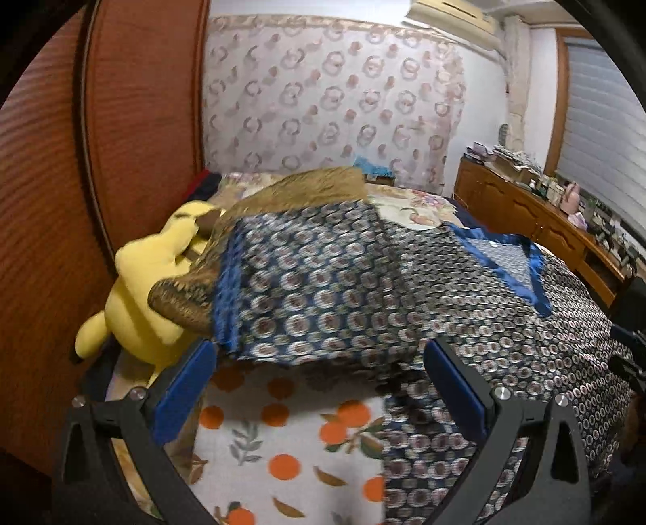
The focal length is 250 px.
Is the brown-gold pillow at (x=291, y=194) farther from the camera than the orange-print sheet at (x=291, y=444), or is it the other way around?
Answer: The brown-gold pillow.
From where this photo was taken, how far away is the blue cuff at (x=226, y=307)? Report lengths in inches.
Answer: 6.2 inches.
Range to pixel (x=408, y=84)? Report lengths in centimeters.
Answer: 156.6 centimeters.
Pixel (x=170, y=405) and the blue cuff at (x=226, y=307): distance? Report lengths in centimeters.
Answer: 10.1 centimeters.
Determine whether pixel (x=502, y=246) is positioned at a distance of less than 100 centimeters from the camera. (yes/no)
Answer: Yes.
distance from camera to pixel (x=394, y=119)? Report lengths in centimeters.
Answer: 176.9 centimeters.
